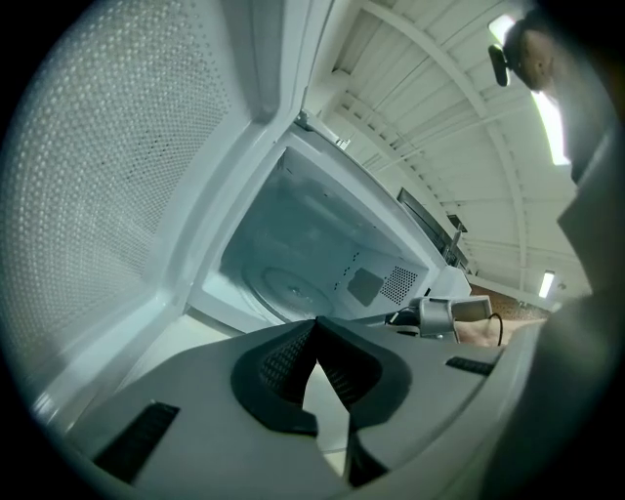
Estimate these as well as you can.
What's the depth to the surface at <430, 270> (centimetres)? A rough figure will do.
22

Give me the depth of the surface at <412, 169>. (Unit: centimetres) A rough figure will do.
217

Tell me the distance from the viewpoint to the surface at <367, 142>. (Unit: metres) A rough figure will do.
2.09

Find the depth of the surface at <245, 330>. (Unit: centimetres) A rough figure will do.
16

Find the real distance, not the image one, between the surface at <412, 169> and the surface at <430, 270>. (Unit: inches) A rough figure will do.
114

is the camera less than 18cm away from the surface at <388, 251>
No.

